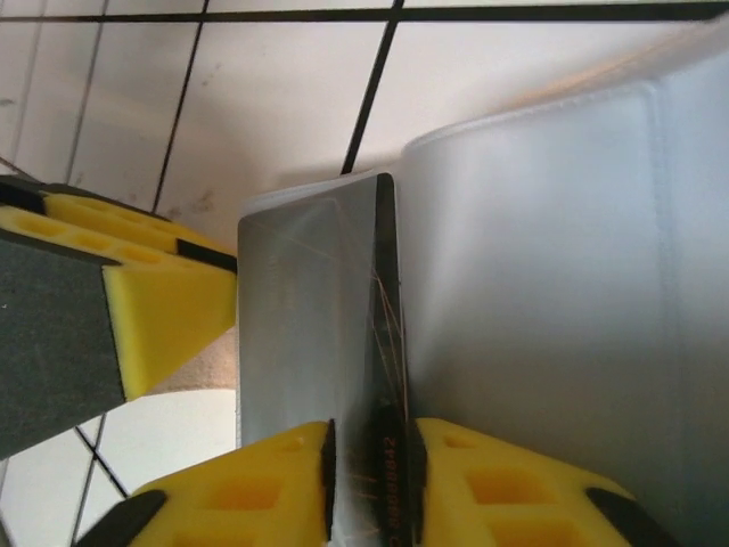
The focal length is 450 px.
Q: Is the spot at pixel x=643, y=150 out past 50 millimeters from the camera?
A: yes
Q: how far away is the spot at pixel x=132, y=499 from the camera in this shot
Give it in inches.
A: From the lens, the spot at pixel x=132, y=499 is about 2.5 inches away.
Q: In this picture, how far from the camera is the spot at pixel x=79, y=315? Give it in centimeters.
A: The distance from the camera to the spot at pixel x=79, y=315 is 10.3 centimeters.
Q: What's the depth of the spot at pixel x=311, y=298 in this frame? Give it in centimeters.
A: The spot at pixel x=311, y=298 is at a depth of 11.4 centimeters.
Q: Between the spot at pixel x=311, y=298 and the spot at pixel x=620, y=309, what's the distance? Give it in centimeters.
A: The estimated distance from the spot at pixel x=620, y=309 to the spot at pixel x=311, y=298 is 6.8 centimeters.
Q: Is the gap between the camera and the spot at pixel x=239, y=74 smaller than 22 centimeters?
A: yes
